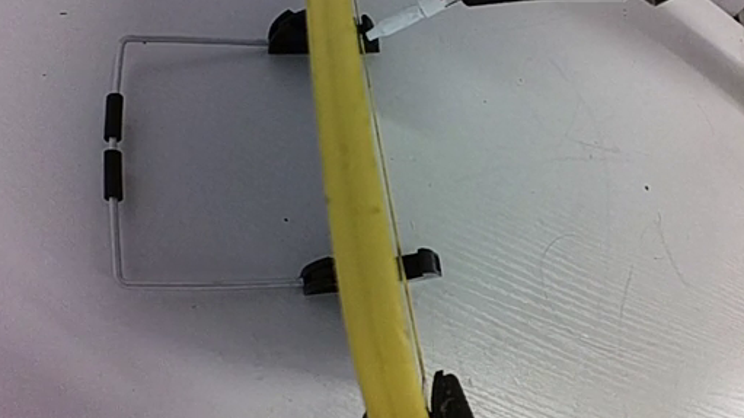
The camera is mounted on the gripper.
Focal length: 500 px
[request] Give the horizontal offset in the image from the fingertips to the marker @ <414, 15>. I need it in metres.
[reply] 0.005 m left
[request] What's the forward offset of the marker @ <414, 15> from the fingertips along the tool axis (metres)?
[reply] 0.169 m
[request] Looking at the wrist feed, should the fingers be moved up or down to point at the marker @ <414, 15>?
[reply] Up
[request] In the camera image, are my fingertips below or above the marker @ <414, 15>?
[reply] Below
